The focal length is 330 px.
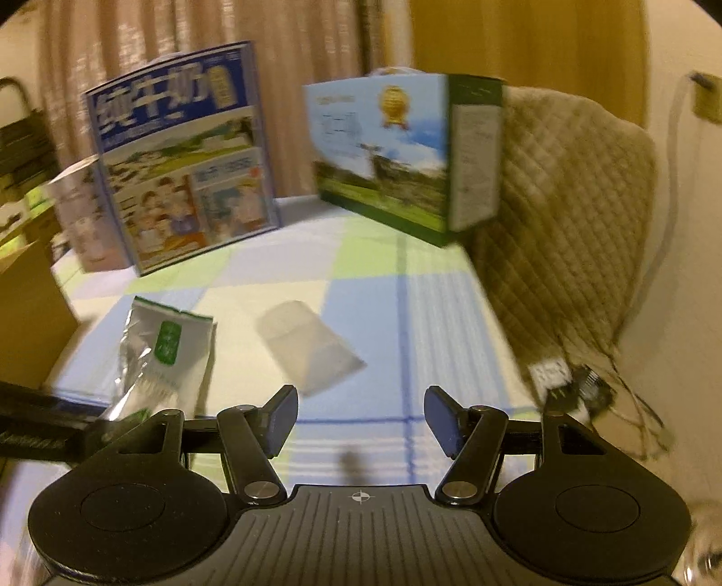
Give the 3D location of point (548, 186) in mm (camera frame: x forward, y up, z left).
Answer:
(477, 210, -316)

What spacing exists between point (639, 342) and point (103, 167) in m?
1.004

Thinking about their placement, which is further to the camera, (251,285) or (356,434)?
(251,285)

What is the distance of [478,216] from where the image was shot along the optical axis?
400 millimetres

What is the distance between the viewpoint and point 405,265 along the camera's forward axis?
366mm

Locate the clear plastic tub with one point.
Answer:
[308,344]

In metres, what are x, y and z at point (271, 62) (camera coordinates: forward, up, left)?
(1.081, 1.024, 0.367)

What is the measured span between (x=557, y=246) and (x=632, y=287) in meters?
0.246

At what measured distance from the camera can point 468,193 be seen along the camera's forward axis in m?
0.369

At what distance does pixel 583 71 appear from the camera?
1.294 ft

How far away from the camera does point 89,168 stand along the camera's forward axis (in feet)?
1.088

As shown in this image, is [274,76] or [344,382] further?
[274,76]

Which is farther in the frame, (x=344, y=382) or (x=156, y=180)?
(x=156, y=180)

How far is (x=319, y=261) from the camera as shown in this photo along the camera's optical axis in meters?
0.389

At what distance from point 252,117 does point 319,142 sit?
135mm

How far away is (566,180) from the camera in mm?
475

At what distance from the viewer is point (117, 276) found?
0.424 m

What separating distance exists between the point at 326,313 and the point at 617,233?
58.9 cm
